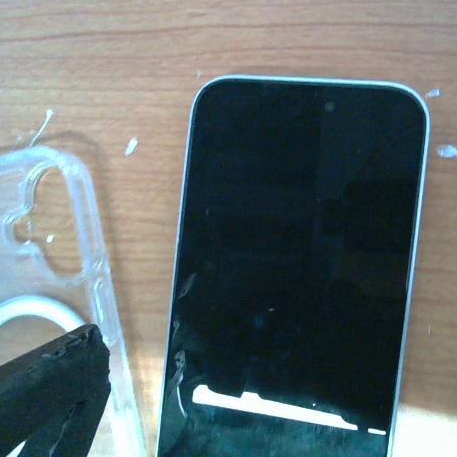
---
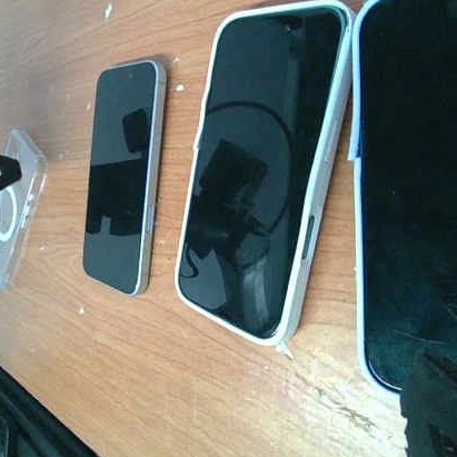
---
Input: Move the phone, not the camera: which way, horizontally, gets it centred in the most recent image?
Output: Right.
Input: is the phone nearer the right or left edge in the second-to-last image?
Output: Right.
